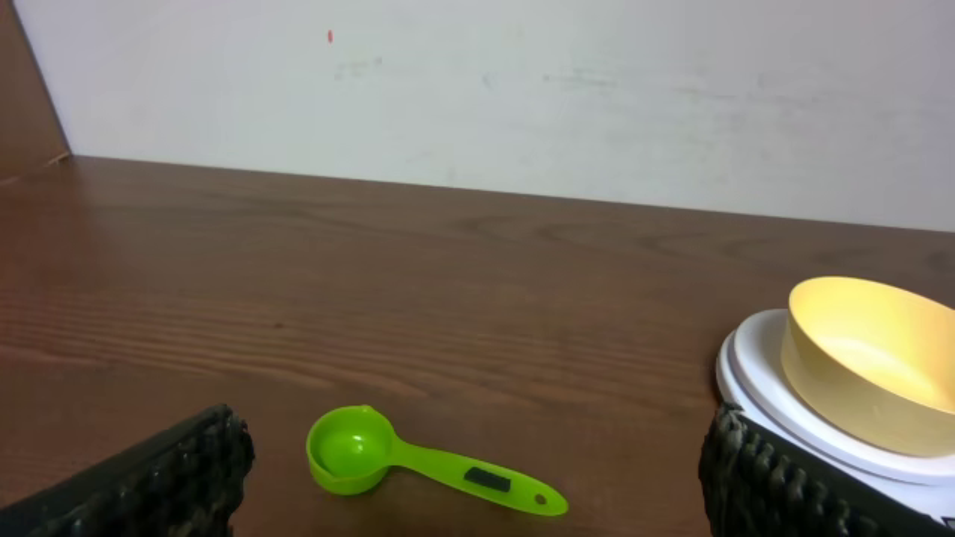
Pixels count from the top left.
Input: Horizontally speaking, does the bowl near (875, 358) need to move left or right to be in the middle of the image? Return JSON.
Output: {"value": "left"}
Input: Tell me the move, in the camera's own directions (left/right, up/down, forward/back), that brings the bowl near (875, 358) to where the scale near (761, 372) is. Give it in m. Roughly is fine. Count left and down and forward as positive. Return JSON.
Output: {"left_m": 0.08, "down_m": 0.01, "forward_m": -0.01}
